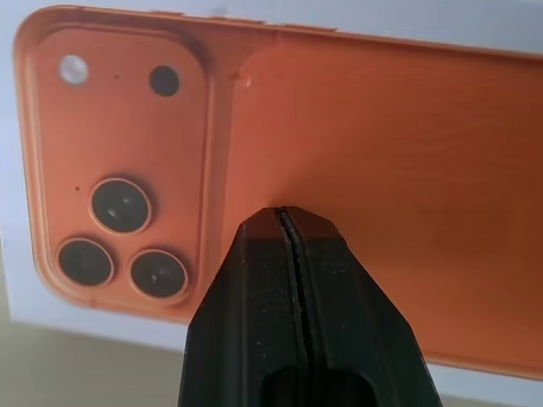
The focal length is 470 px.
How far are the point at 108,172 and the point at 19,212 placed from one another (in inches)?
1.03

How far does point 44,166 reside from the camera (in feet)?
0.331

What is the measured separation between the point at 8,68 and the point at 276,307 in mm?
77

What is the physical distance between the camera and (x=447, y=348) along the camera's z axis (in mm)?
110

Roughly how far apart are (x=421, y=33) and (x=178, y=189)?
0.057 m

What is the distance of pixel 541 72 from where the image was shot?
85mm

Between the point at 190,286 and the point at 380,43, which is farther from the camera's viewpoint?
the point at 190,286

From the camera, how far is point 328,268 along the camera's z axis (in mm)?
72

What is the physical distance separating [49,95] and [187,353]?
0.214 feet

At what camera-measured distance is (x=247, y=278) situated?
0.069 metres

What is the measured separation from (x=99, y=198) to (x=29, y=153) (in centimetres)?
1.8

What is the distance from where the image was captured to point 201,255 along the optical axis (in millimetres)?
109

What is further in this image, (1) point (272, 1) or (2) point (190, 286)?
(2) point (190, 286)

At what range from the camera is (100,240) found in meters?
0.109

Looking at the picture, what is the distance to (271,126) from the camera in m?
0.094

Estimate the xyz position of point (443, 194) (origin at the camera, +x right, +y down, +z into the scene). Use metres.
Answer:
(0.034, -0.002, 0.095)

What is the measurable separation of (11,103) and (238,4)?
54 mm

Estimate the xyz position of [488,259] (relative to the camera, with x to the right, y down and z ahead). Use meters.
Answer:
(0.044, 0.011, 0.099)

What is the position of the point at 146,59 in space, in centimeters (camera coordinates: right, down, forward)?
(-2.5, -2.9, 9.2)

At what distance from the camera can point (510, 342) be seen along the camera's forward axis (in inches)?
4.27
